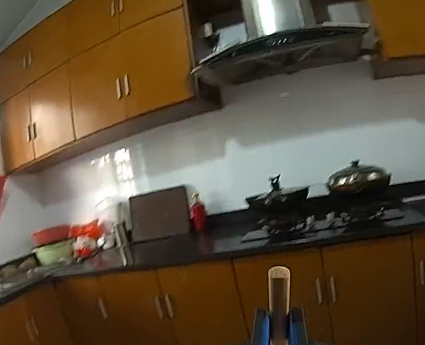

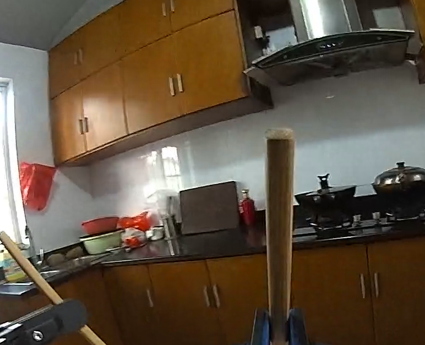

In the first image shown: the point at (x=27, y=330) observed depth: 1.50 m
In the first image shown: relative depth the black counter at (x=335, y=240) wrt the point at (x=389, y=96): -0.42 m
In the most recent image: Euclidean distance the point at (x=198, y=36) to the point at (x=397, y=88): 1.16 m
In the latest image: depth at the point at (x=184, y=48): 1.88 m
